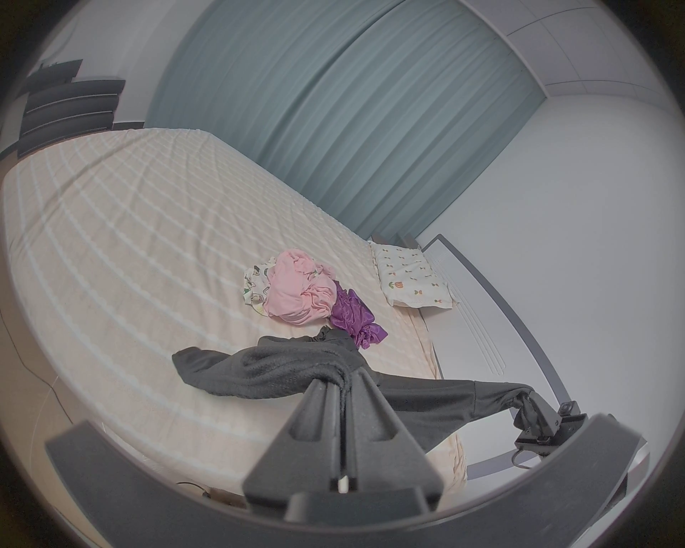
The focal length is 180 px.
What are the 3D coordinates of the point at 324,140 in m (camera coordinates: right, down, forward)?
(-0.141, -1.101, 1.331)

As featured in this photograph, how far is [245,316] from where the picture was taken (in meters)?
0.409

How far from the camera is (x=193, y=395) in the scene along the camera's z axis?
229 mm

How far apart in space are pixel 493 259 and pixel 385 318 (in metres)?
0.722

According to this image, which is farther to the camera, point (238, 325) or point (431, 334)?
point (431, 334)

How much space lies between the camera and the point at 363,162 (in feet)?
4.628

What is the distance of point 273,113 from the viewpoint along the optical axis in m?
1.189

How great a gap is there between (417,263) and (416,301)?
396mm

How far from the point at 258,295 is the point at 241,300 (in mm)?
49

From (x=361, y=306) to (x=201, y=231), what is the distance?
0.575m

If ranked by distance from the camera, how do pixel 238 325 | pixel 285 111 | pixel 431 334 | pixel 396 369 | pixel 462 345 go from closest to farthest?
pixel 238 325 < pixel 396 369 < pixel 462 345 < pixel 431 334 < pixel 285 111

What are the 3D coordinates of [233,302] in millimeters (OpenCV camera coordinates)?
(-261, 70, 408)

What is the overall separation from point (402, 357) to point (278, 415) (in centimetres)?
55.4

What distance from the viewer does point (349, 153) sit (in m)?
1.380

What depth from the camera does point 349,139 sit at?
1.317m

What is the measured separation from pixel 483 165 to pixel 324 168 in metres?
1.477

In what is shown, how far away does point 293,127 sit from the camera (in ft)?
4.180

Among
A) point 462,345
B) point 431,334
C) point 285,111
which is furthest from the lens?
point 285,111

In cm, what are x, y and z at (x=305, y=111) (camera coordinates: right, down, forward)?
(-28.8, -132.4, 120.1)

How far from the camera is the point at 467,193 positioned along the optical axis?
4.509 feet

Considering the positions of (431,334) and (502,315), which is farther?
(431,334)

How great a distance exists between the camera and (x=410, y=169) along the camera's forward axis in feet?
4.675

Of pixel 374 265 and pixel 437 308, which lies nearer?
pixel 437 308
